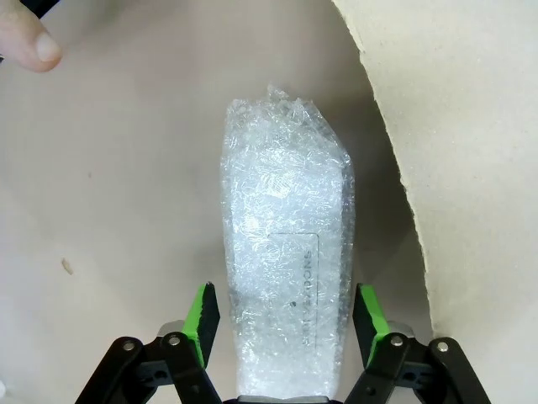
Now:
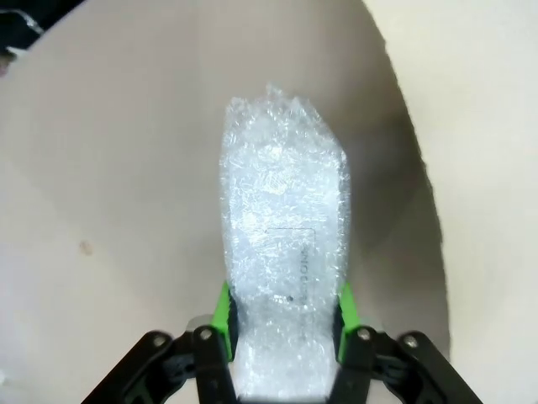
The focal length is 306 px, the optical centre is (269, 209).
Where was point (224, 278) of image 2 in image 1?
hidden
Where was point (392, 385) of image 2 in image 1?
on the gripper
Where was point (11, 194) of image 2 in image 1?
out of view
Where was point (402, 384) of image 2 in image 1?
on the gripper
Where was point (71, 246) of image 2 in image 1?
[53, 262]
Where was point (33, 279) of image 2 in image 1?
[21, 295]
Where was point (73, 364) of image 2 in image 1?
[68, 377]
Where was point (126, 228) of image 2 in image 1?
[104, 245]
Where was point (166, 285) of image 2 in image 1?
[149, 305]
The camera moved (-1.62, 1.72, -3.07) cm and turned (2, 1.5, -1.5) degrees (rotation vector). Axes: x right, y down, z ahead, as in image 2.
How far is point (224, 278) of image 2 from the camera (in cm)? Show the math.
Match in image 1: hidden, so can't triangulate
Depth ≈ 25.0 cm
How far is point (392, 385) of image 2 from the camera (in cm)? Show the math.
Match in image 1: it moves with the camera, so can't triangulate
Depth ≈ 9.2 cm
